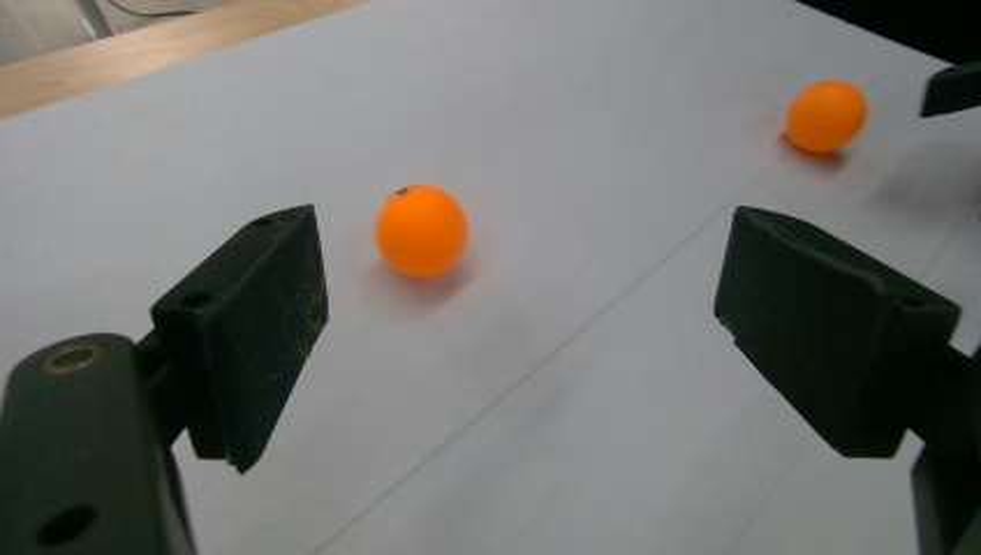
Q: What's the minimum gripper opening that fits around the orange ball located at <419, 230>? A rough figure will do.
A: 38mm.
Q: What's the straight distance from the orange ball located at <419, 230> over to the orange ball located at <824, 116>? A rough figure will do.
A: 243mm.
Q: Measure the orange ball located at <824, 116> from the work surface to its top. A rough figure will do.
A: 38mm.
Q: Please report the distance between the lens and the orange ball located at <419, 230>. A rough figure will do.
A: 203mm.
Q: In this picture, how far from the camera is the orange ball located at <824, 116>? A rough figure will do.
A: 283mm.
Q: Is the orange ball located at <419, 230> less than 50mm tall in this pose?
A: Yes.
